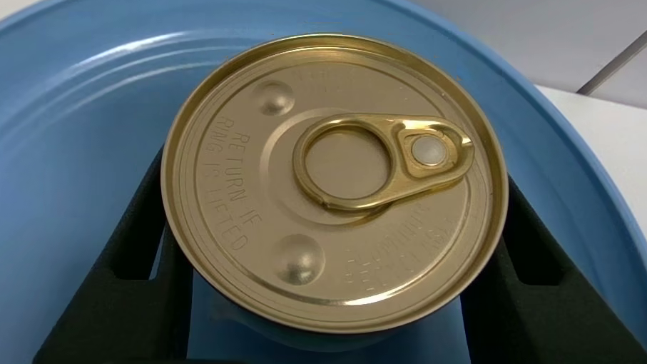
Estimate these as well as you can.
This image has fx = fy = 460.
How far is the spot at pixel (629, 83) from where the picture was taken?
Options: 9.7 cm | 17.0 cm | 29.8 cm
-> 17.0 cm
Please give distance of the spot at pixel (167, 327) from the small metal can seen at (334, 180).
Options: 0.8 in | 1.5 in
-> 1.5 in
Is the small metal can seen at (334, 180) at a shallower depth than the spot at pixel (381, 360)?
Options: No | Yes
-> Yes
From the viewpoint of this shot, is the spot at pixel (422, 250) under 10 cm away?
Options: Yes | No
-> Yes
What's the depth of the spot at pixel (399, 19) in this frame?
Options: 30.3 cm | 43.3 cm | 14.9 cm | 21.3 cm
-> 14.9 cm
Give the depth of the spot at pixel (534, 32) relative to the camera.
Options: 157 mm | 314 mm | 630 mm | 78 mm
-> 157 mm
